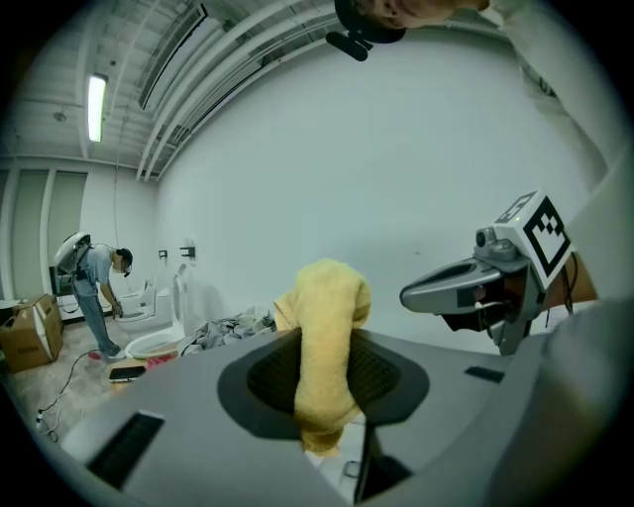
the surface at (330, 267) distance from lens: 0.115m.
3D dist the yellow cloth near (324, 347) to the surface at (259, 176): 0.912m.
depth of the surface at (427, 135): 0.434m.
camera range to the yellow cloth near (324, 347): 0.085m.
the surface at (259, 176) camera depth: 0.766m.
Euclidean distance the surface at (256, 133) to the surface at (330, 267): 1.113m.
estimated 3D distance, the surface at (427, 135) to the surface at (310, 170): 0.539m.
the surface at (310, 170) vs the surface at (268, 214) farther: The surface at (268, 214).
